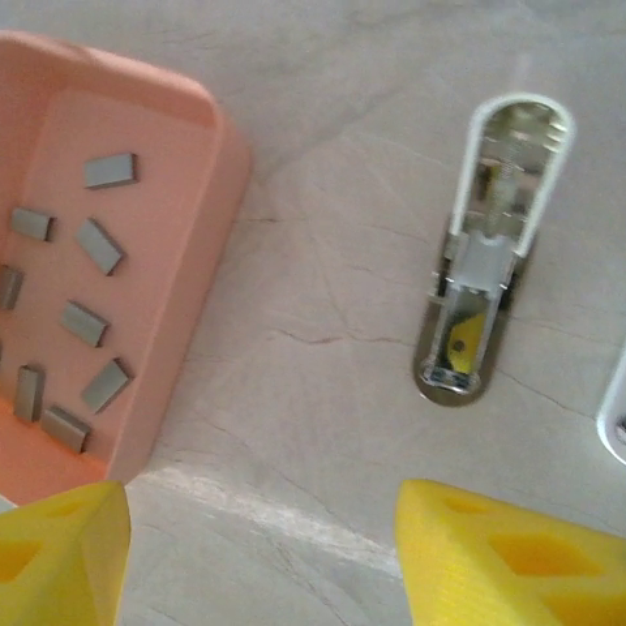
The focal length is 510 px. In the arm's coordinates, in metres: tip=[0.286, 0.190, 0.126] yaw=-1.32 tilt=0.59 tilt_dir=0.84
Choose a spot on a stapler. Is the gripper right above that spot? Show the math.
Stapler: pixel (485, 254)
Going straight down, the gripper lands at: (360, 411)
Offset right in the image ≈ 0.044 m
Offset up in the image ≈ 0.056 m
Image right, in the arm's axes = (cos(yaw), sin(yaw)) = (cos(-1.32), sin(-1.32)) = (0.248, -0.969)
Image up, in the arm's axes = (-sin(yaw), cos(yaw)) = (0.969, 0.248)
Move = offset right × image right + offset up × image up = 0.044 × (0.248, -0.969) + 0.056 × (0.969, 0.248) = (0.065, -0.029) m
Goal = tip + move = (0.286, 0.190) + (0.065, -0.029) = (0.351, 0.161) m
Length of the move = √(0.065² + (-0.029)²) = 0.071 m
Lined up (within 0.02 m)? 0.071 ≥ 0.02, so no
